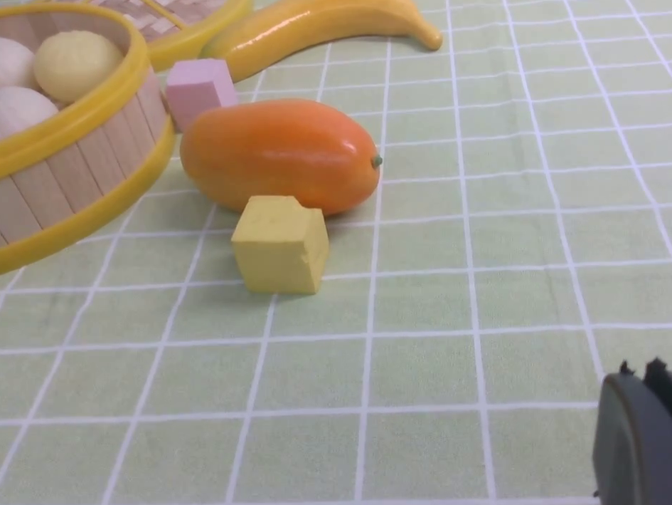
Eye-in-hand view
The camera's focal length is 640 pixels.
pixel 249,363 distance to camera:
289 millimeters
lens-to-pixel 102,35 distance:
466 millimeters
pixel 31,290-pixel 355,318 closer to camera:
pixel 355,318
